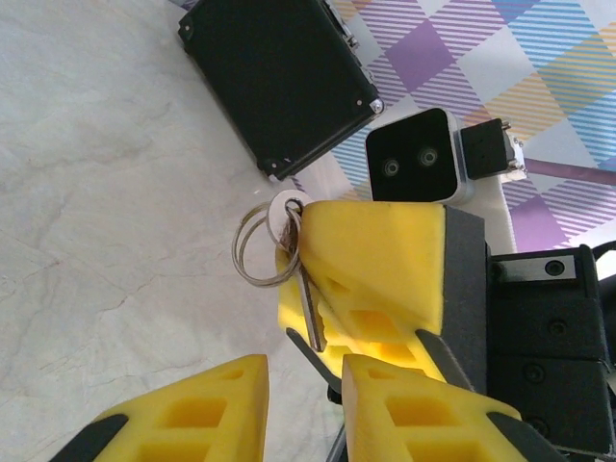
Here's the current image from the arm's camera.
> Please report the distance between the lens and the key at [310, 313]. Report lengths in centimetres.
Approx. 9.7 cm
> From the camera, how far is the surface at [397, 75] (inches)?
Approx. 26.4 in
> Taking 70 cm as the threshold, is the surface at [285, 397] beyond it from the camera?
No
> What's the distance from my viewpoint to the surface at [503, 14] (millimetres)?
Approx. 594 mm
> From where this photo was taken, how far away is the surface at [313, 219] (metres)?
Approx. 0.091 m
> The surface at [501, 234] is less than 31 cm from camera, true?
Yes
